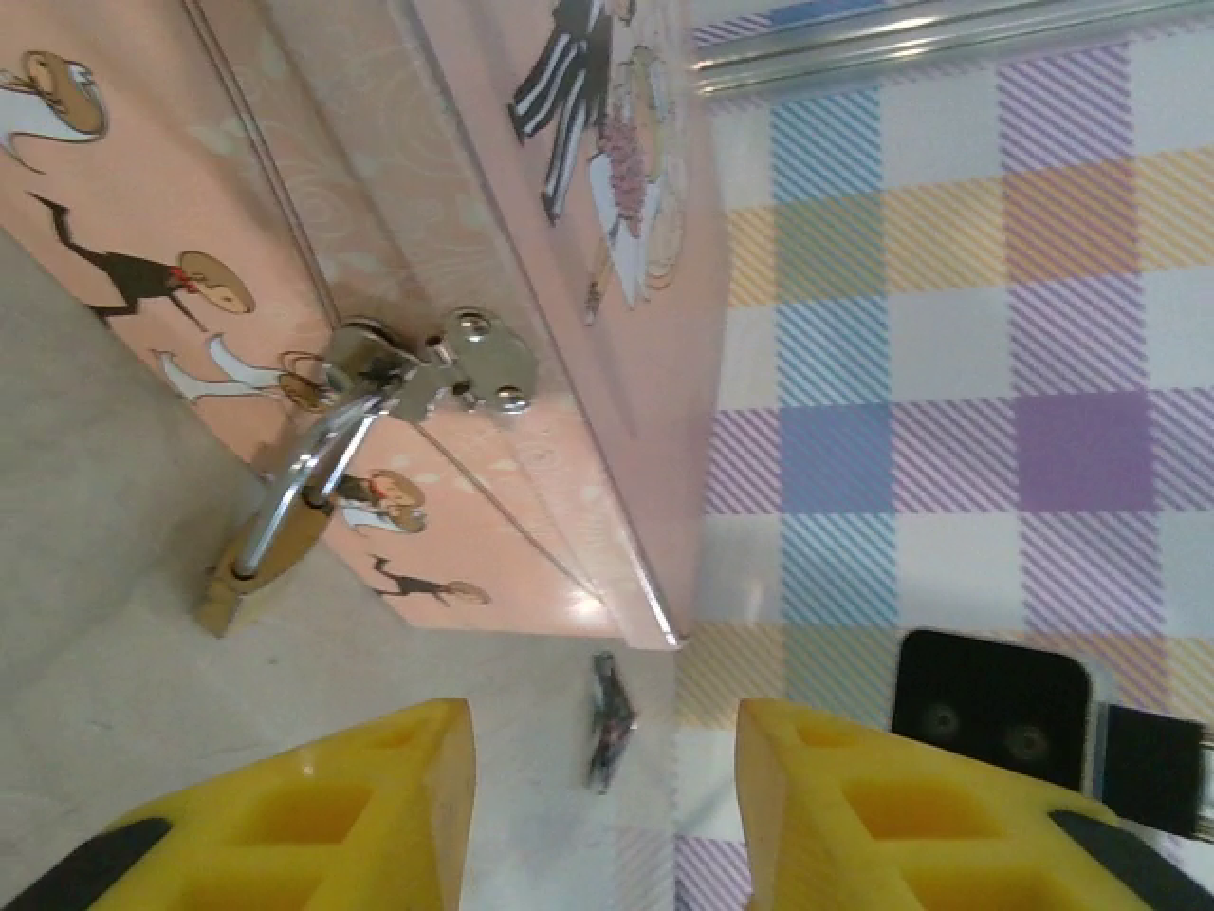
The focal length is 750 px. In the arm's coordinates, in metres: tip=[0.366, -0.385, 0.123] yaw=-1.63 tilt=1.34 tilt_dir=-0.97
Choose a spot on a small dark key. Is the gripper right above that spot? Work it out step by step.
Small dark key: at (607, 712)
Where the gripper would land: (15, 710)
Gap right in the image ≈ 0.294 m
Gap up in the image ≈ -0.040 m
Image right, in the arm's axes = (cos(yaw), sin(yaw)) = (cos(-1.63), sin(-1.63)) = (-0.059, -0.998)
Image up, in the arm's axes = (-sin(yaw), cos(yaw)) = (0.998, -0.059)
Move = gap right * image right + gap up * image up = 0.294 * (-0.059, -0.998) + (-0.040) * (0.998, -0.059) = (-0.057, -0.291) m
New position = tip + move = (0.366, -0.385) + (-0.057, -0.291) = (0.309, -0.676) m
Length of the move = sqrt((-0.057)^2 + (-0.291)^2) = 0.297 m
Lined up (within 0.02 m)? 0.297 >= 0.02, so no
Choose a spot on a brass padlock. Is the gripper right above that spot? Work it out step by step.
Brass padlock: at (249, 572)
Where the gripper would land: (15, 710)
Gap right in the image ≈ 0.022 m
Gap up in the image ≈ 0.023 m
Image right, in the arm's axes = (cos(yaw), sin(yaw)) = (cos(-1.63), sin(-1.63)) = (-0.059, -0.998)
Image up, in the arm's axes = (-sin(yaw), cos(yaw)) = (0.998, -0.059)
Move = gap right * image right + gap up * image up = 0.022 * (-0.059, -0.998) + 0.023 * (0.998, -0.059) = (0.022, -0.023) m
New position = tip + move = (0.366, -0.385) + (0.022, -0.023) = (0.388, -0.408) m
Length of the move = sqrt(0.022^2 + (-0.023)^2) = 0.032 m
Lined up (within 0.02 m)? 0.032 >= 0.02, so no
